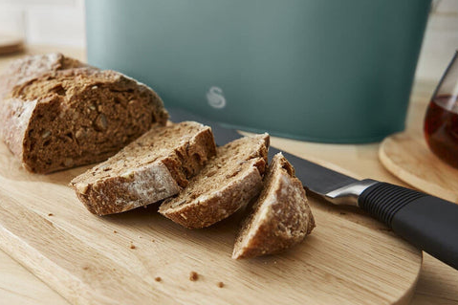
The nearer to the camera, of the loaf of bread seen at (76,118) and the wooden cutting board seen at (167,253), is the wooden cutting board.
